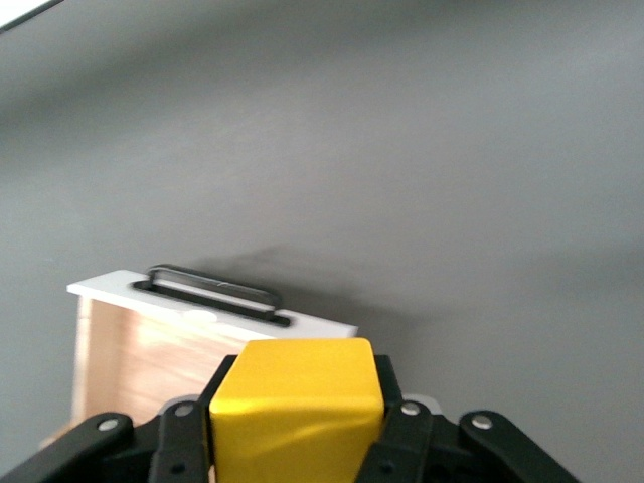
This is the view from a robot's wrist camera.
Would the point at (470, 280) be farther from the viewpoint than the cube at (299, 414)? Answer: Yes
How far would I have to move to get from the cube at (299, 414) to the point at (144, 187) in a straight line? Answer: 54.7 centimetres
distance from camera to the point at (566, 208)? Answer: Around 45.5 centimetres.
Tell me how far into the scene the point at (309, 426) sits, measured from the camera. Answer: Approximately 10.8 centimetres.
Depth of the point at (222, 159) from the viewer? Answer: I'd say 53.4 centimetres.
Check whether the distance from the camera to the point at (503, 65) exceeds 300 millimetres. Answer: Yes
